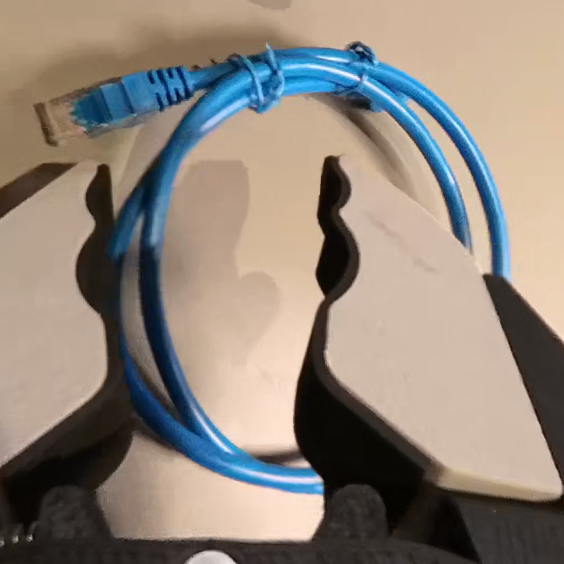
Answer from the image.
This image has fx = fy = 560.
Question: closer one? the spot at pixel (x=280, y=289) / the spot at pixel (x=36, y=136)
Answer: The spot at pixel (x=36, y=136).

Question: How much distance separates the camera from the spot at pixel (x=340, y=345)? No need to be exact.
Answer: ~8 centimetres.

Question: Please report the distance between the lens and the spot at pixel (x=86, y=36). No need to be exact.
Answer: ~15 centimetres.

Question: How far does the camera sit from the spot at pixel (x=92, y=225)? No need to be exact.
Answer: ~10 centimetres.

